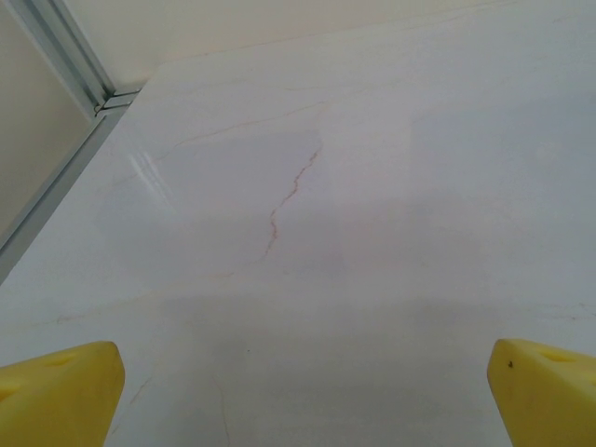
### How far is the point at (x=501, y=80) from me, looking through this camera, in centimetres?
About 27.9 cm

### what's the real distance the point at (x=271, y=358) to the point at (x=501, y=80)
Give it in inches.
About 10.5 in

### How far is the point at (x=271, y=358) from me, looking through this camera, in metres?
About 0.167 m

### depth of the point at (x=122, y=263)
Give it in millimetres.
About 229 mm

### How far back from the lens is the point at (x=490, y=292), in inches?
About 6.6 in

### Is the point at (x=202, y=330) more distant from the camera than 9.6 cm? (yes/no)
Yes

